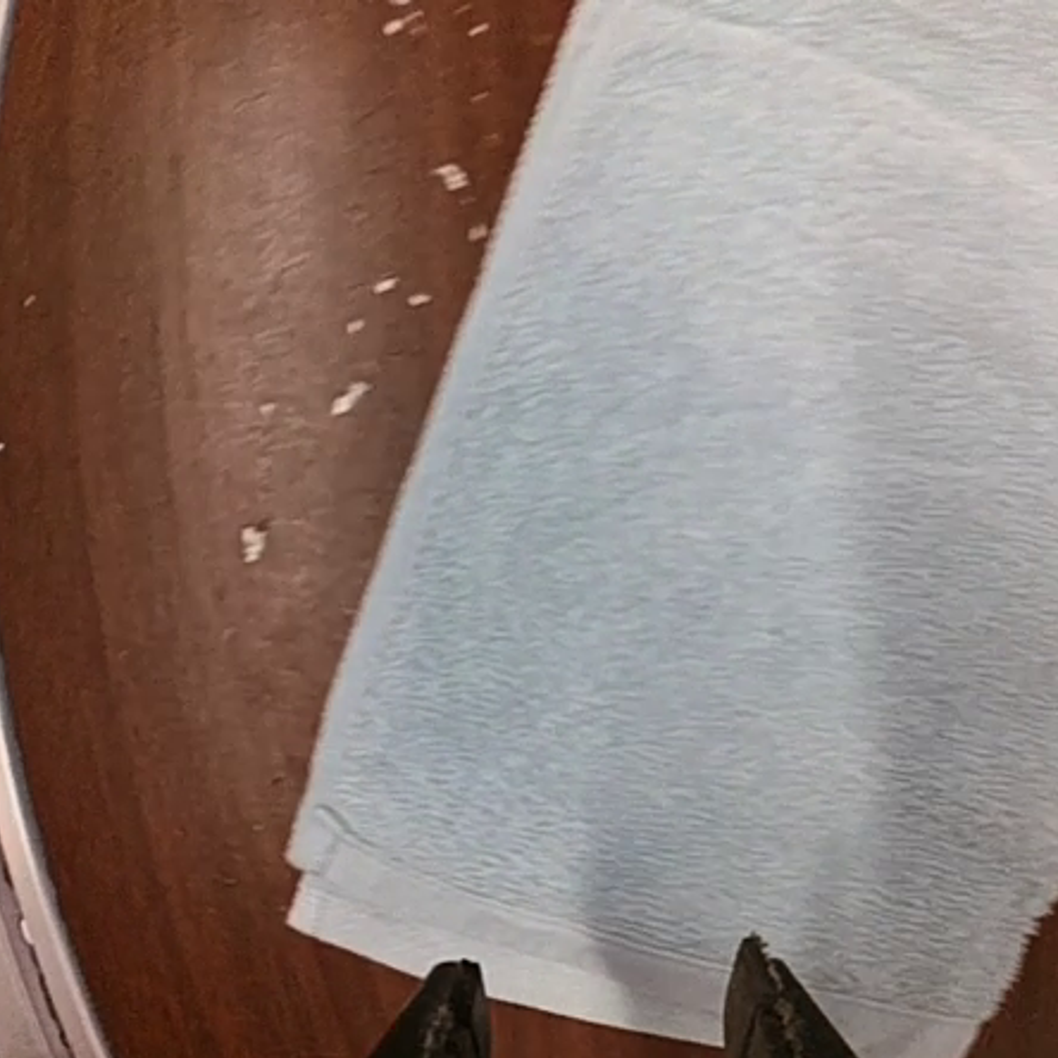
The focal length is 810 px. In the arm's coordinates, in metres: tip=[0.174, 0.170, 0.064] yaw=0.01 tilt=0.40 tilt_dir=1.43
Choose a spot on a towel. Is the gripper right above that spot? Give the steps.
Towel: pixel (768, 589)
Spot straight below the gripper: (591, 847)
Offset right in the image ≈ 0.033 m
Offset up in the image ≈ 0.050 m
Image right, in the arm's axes = (cos(yaw), sin(yaw)) = (cos(0.01), sin(0.01)) = (1.000, 0.010)
Image up, in the arm's axes = (-sin(yaw), cos(yaw)) = (-0.010, 1.000)
Move = offset right × image right + offset up × image up = 0.033 × (1.000, 0.010) + 0.050 × (-0.010, 1.000) = (0.033, 0.050) m
Target = tip + move = (0.174, 0.170) + (0.033, 0.050) = (0.207, 0.220) m
Distance to move = √(0.033² + 0.050²) = 0.060 m
Lined up (within 0.02 m)? 0.060 ≥ 0.02, so no
